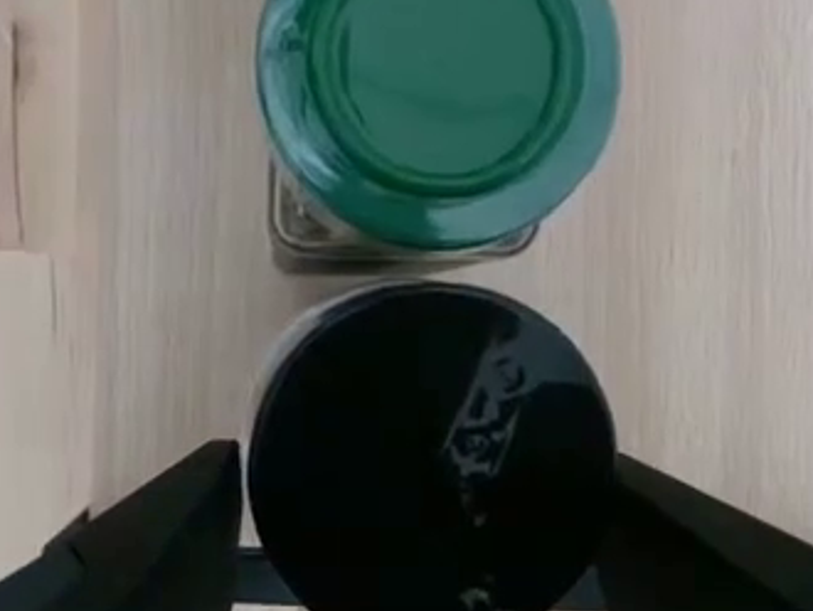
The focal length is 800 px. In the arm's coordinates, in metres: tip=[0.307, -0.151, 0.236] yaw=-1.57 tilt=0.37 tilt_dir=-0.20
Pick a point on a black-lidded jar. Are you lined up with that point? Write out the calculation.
Black-lidded jar: pixel (432, 461)
Where the gripper would land: (419, 484)
Gap right in the picture ≈ -0.001 m
Gap up in the picture ≈ 0.005 m
Picture right, in the arm's axes = (cos(yaw), sin(yaw)) = (cos(-1.57), sin(-1.57)) = (0.001, -1.000)
Picture up, in the arm's axes = (-sin(yaw), cos(yaw)) = (1.000, 0.001)
Move = gap right × picture right + gap up × picture up = -0.001 × (0.001, -1.000) + 0.005 × (1.000, 0.001) = (0.005, 0.001) m
New position = tip + move = (0.307, -0.151) + (0.005, 0.001) = (0.312, -0.150) m
Distance to move = √(0.005² + 0.001²) = 0.005 m
Lined up (within 0.02 m)? 0.005 < 0.02, so yes
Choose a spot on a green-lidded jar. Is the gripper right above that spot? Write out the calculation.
Green-lidded jar: pixel (439, 62)
Where the gripper would land: (419, 484)
Gap right in the picture ≈ 0.000 m
Gap up in the picture ≈ 0.053 m
Picture right, in the arm's axes = (cos(yaw), sin(yaw)) = (cos(-1.57), sin(-1.57)) = (0.001, -1.000)
Picture up, in the arm's axes = (-sin(yaw), cos(yaw)) = (1.000, 0.001)
Move = gap right × picture right + gap up × picture up = 0.000 × (0.001, -1.000) + 0.053 × (1.000, 0.001) = (0.053, 0.000) m
New position = tip + move = (0.307, -0.151) + (0.053, 0.000) = (0.360, -0.151) m
Distance to move = √(0.053² + 0.000²) = 0.053 m
Lined up (within 0.02 m)? 0.053 ≥ 0.02, so no
